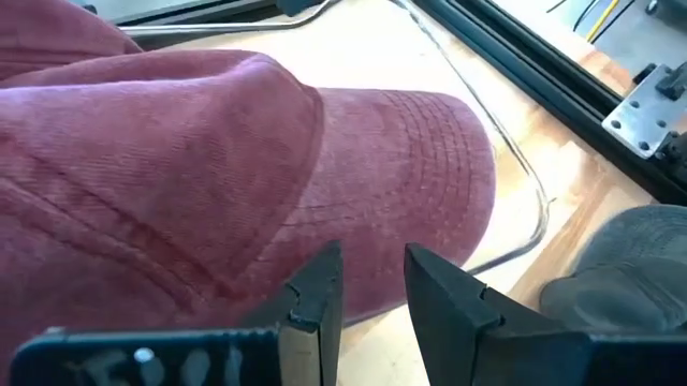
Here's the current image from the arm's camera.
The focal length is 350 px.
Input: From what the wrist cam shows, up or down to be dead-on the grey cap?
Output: Down, as the camera sees it.
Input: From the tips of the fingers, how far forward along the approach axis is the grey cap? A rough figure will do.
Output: Close to 0.09 m.
